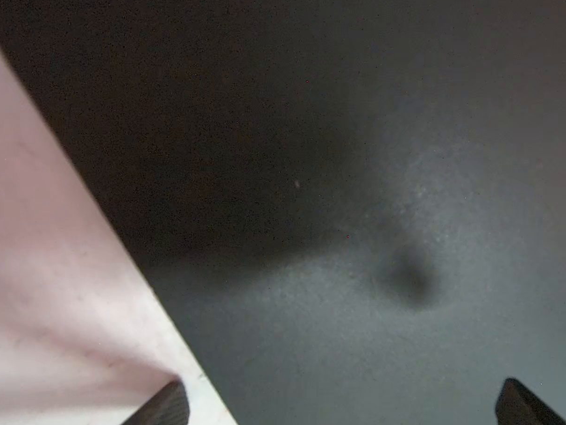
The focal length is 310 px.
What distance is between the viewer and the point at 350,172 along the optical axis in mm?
74

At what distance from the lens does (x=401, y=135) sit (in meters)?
0.07

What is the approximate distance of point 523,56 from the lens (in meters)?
0.06

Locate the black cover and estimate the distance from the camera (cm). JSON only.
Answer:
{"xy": [370, 141], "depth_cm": 7.0}

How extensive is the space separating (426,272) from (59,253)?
3.68 inches

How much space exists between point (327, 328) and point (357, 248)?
0.03 metres

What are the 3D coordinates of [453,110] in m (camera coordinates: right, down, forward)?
(0.040, -0.022, 0.069)

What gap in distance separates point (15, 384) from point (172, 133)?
0.242 feet

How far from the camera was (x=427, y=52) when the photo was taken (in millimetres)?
62

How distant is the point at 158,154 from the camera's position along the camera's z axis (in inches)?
2.64

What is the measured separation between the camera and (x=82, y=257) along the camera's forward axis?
0.248 ft

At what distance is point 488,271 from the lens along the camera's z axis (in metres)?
0.10

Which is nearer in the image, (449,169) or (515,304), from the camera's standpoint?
(449,169)

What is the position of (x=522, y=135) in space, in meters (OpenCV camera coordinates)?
(0.063, -0.019, 0.074)

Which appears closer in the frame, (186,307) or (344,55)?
(344,55)

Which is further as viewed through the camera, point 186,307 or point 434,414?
point 434,414

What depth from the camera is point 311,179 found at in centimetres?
7.3

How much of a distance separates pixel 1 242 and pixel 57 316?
0.064 ft
